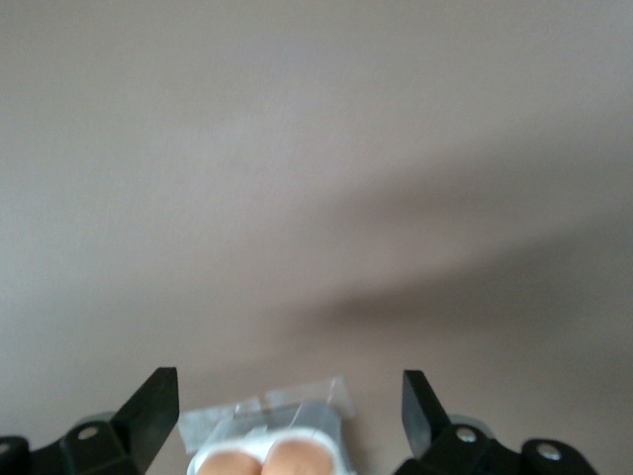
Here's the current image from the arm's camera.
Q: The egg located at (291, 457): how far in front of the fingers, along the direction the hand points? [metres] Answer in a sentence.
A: Along where the gripper points, the separation between its tips and the egg located at (291, 457) is 0.058 m.
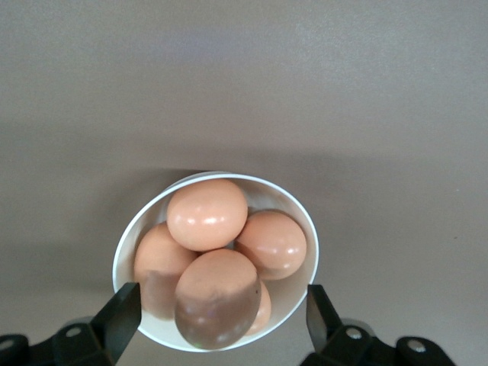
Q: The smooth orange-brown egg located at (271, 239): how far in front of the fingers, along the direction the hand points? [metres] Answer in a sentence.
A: Along where the gripper points, the separation between its tips and the smooth orange-brown egg located at (271, 239) is 0.005 m.
